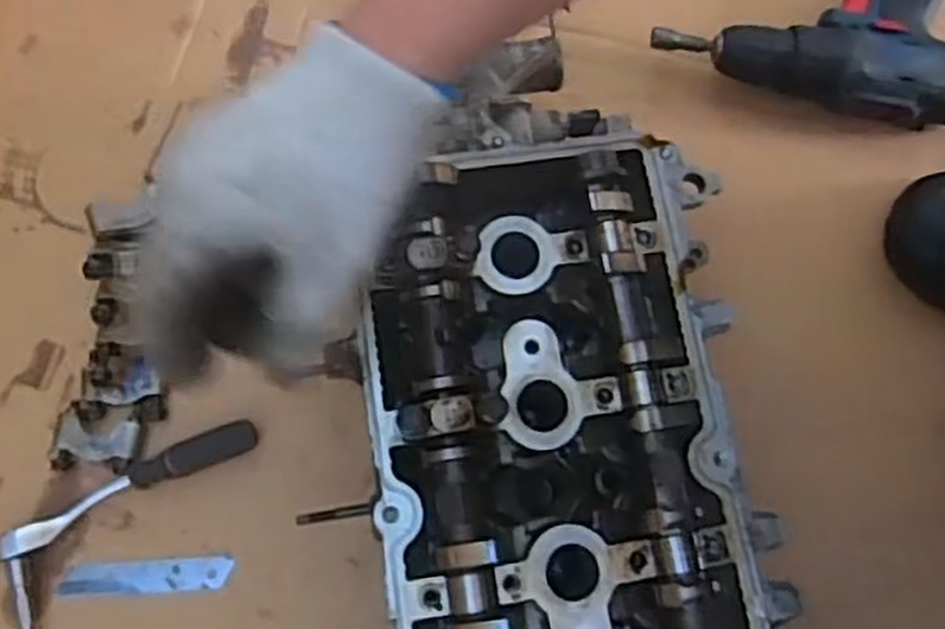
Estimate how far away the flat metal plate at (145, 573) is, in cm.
52.5
